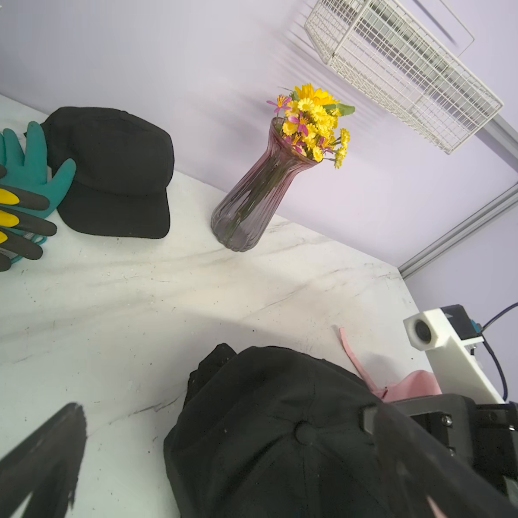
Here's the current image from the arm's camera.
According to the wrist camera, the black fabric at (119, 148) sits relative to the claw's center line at 0.025 m up.
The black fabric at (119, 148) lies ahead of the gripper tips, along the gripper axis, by 0.398 m.
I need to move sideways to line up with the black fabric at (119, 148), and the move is 0.171 m to the left.
